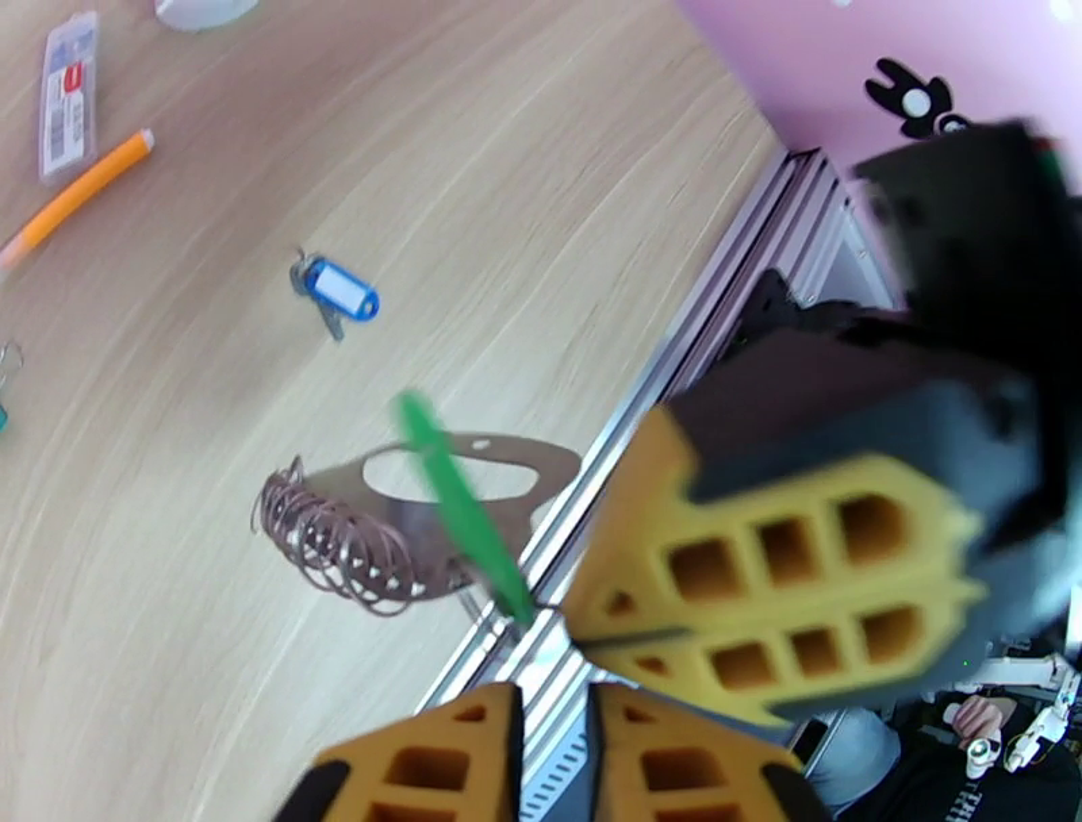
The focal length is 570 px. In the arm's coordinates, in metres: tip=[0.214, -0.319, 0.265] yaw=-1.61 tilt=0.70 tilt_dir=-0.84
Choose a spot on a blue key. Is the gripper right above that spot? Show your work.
Blue key: pixel (338, 291)
Where the gripper would land: (328, 499)
Error right in the image ~ 0.002 m
Error up in the image ~ 0.119 m
Image right, in the arm's axes = (cos(yaw), sin(yaw)) = (cos(-1.61), sin(-1.61)) = (-0.039, -0.999)
Image up, in the arm's axes = (-sin(yaw), cos(yaw)) = (0.999, -0.039)
Move = error right * image right + error up * image up = 0.002 * (-0.039, -0.999) + 0.119 * (0.999, -0.039) = (0.119, -0.007) m
New position = tip + move = (0.214, -0.319) + (0.119, -0.007) = (0.333, -0.326) m
Distance to move = sqrt(0.119**2 + (-0.007)**2) = 0.119 m
Lined up (within 0.02 m)? 0.119 >= 0.02, so no
